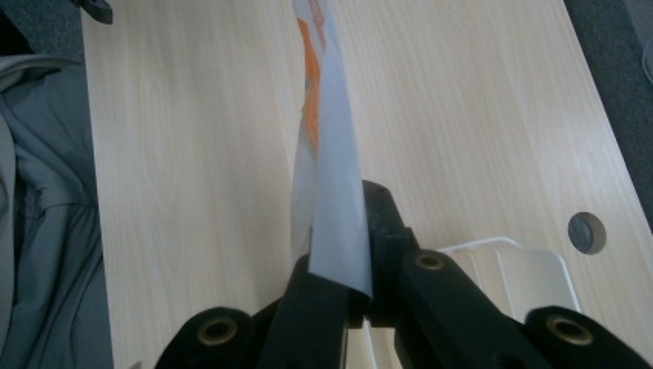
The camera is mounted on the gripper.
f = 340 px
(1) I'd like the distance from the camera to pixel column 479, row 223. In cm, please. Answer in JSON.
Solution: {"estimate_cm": 37.1}
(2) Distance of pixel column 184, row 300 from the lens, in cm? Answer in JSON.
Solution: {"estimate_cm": 31.9}
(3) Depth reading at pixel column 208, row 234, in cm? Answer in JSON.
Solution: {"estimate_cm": 33.3}
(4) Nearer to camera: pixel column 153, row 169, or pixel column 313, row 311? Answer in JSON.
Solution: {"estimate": "pixel column 313, row 311"}
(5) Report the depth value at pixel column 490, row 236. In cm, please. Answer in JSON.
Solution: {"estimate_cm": 37.0}
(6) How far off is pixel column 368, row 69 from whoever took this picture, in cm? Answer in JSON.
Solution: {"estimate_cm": 39.1}
